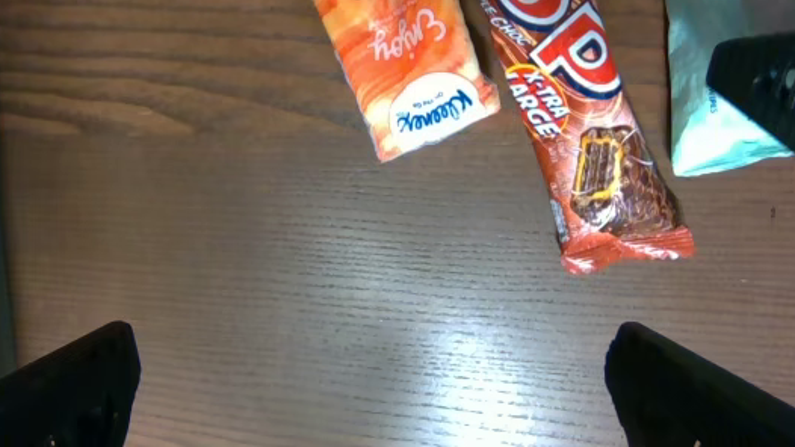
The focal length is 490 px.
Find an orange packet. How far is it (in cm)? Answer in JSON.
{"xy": [389, 9], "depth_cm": 18.3}
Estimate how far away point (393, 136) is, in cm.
19.0
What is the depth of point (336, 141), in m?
0.224
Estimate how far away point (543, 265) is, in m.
0.222
